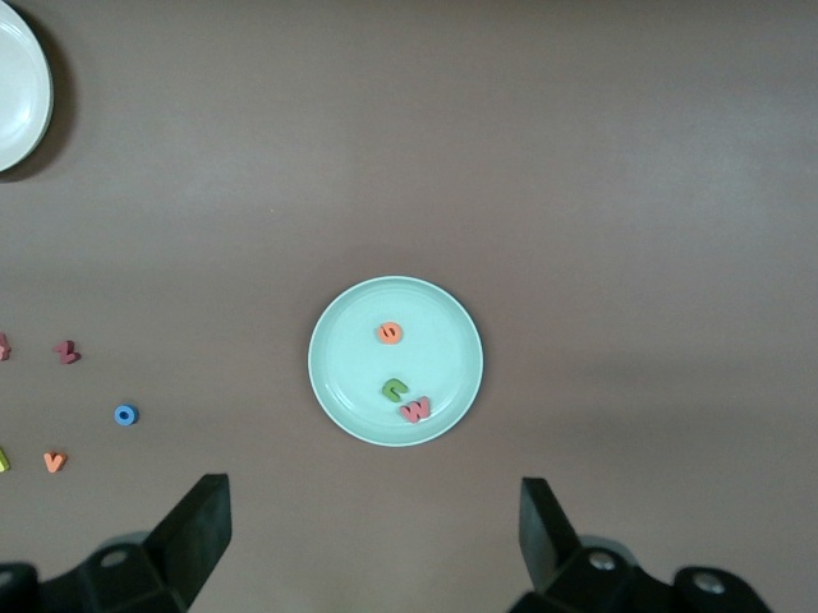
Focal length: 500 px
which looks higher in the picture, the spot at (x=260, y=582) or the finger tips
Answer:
The finger tips
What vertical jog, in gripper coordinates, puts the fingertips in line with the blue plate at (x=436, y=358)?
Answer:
46 mm down
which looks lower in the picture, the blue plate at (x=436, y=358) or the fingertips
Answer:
The fingertips
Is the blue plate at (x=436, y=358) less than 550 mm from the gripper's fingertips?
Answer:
Yes
